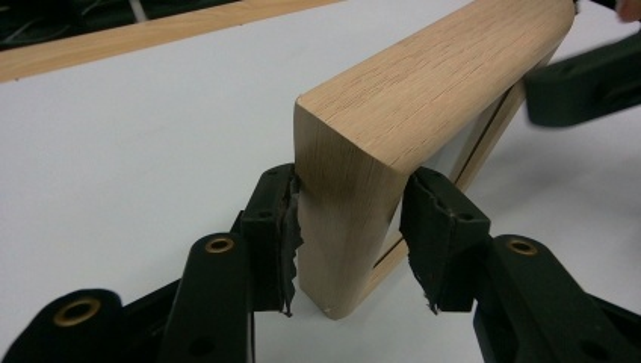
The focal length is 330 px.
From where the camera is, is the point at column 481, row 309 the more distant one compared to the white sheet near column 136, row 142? No
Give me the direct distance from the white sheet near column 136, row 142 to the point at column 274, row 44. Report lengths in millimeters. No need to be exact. Around 162 mm
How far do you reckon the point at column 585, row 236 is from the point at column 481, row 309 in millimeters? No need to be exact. Around 183 mm
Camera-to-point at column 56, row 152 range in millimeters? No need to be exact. Around 226 mm
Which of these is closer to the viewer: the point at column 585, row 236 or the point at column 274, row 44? The point at column 585, row 236
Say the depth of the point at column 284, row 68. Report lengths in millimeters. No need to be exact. Around 296 mm
